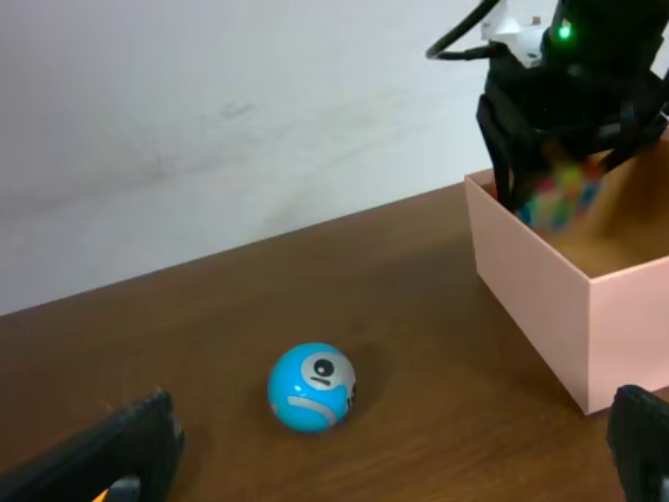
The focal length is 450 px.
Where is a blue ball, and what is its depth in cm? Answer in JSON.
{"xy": [311, 377], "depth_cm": 28.7}
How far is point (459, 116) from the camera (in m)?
0.603
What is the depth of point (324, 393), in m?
0.286
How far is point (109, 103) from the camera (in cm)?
50.5
